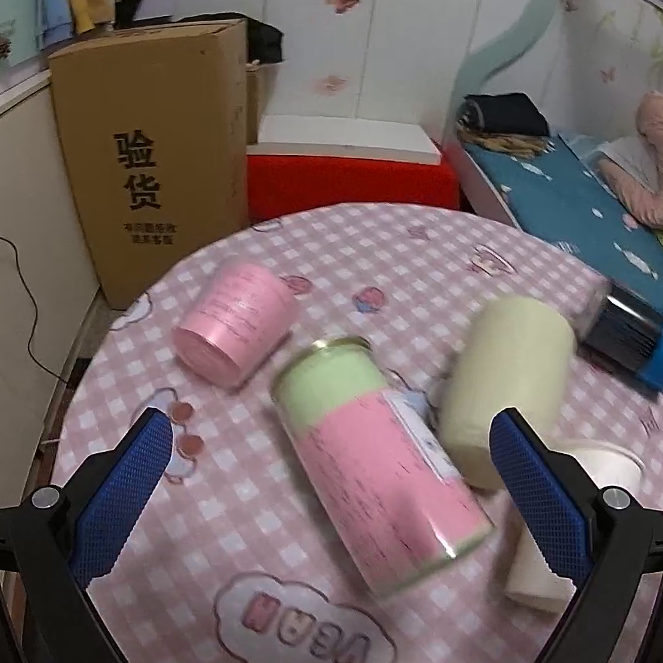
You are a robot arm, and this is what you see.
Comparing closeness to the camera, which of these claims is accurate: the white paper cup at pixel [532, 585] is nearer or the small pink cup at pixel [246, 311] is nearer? The white paper cup is nearer
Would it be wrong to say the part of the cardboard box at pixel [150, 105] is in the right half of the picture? Yes
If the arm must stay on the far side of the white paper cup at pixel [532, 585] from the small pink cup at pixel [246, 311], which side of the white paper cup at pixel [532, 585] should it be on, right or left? Right
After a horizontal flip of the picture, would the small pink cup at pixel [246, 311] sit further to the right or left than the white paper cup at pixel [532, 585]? Right
